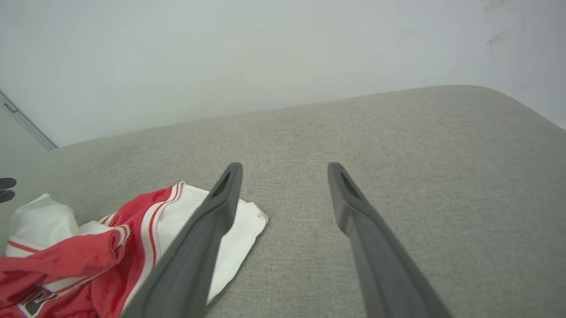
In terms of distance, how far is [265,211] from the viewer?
238 mm

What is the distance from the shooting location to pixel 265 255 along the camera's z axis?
203 mm

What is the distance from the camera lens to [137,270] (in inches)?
8.11

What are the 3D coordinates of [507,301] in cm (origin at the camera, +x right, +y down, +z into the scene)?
(16.4, 10.5, 14.5)

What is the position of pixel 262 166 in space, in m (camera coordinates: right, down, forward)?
(-0.026, 0.012, 0.294)

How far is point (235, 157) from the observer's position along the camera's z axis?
320 millimetres

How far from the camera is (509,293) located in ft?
0.48

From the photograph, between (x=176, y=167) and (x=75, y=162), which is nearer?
(x=176, y=167)

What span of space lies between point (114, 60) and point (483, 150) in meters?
0.79

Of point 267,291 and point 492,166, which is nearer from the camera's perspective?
point 267,291

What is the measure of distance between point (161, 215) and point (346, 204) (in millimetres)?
212

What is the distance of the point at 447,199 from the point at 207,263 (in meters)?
0.24

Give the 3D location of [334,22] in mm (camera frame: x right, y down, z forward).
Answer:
(117, -300, 476)

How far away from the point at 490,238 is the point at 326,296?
0.15 meters

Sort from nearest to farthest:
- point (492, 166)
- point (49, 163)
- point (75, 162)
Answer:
point (492, 166) < point (75, 162) < point (49, 163)

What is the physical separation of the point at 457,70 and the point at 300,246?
606mm

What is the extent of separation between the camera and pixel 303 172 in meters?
0.27

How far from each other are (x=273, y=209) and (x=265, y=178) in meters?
0.05

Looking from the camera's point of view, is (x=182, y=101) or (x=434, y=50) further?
(x=182, y=101)

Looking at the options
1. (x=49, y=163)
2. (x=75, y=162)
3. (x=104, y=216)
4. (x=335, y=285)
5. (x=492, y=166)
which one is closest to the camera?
(x=335, y=285)

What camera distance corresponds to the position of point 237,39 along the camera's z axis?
1.665 feet

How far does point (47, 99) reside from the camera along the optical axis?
63.8cm

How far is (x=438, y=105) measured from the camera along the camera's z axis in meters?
0.34
